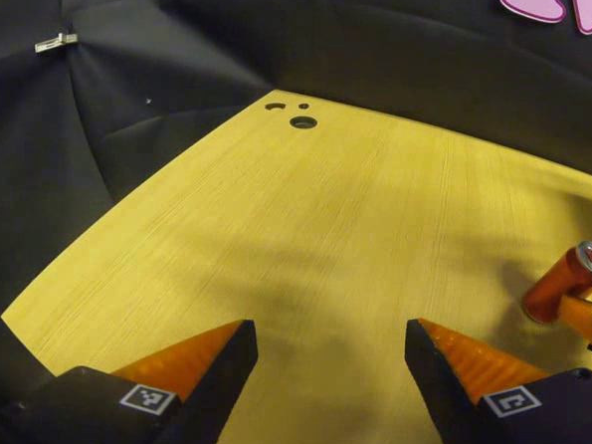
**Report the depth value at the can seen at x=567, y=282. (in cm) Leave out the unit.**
23.5

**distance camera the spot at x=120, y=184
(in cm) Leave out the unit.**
70.0

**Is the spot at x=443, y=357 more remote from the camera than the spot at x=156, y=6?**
no

